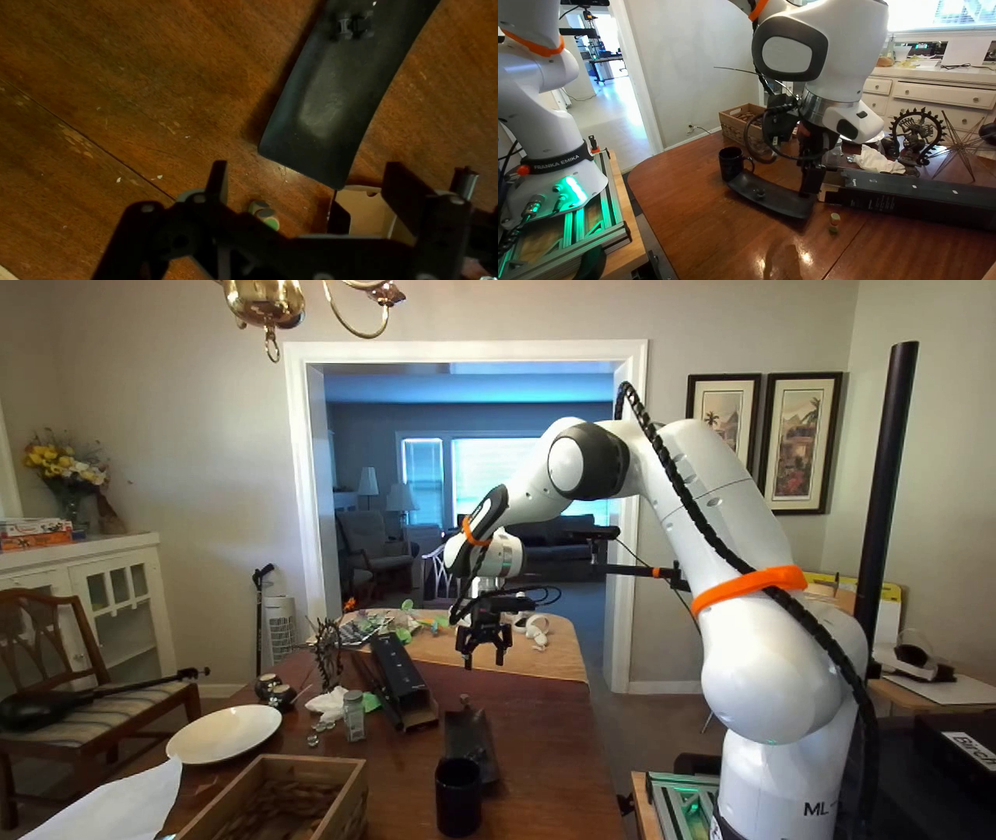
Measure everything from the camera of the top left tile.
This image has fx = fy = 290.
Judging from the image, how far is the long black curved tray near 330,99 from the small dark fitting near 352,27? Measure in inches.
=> Approximately 2.8 in.
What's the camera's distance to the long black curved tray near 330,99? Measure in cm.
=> Approximately 29.6 cm.
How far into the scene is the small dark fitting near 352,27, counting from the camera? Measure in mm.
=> Approximately 279 mm.
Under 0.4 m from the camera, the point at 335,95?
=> Yep.
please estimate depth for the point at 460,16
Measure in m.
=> Approximately 0.312 m.
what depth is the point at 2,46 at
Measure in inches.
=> Approximately 10.0 in.
